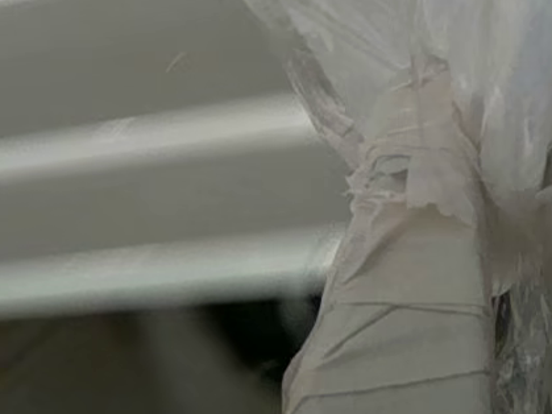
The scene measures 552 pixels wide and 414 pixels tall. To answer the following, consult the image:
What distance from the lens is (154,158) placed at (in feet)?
1.079

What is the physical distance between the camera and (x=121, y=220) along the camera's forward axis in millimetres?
320

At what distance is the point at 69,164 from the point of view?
35.2 centimetres

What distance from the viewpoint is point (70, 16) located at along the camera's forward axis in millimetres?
474
